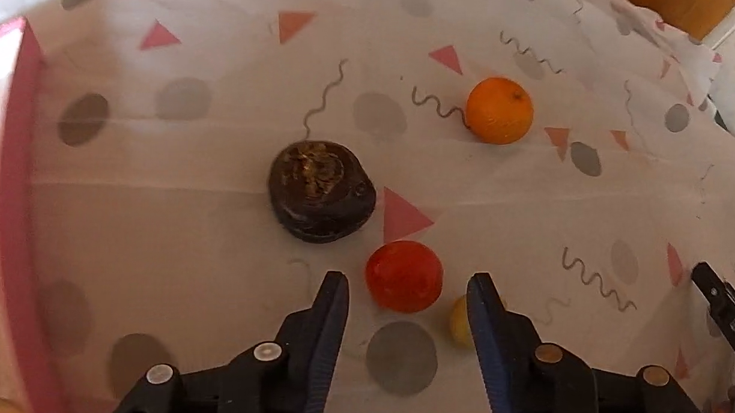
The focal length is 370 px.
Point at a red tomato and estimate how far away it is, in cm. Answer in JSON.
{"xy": [403, 276], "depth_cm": 13.1}
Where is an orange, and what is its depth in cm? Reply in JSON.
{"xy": [498, 110], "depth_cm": 18.9}
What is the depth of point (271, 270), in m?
0.13
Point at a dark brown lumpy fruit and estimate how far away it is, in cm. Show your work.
Location: (320, 198)
Endpoints: (276, 216), (361, 165)
Size in the image = √((361 - 276)² + (216 - 165)²) = 99 px
Actual size ≈ 3.9 cm
Distance from the camera = focal length × actual size / size in the image = 370 × 3.9 / 99 = 14.6 cm
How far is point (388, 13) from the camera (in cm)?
23.3
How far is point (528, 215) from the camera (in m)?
0.19
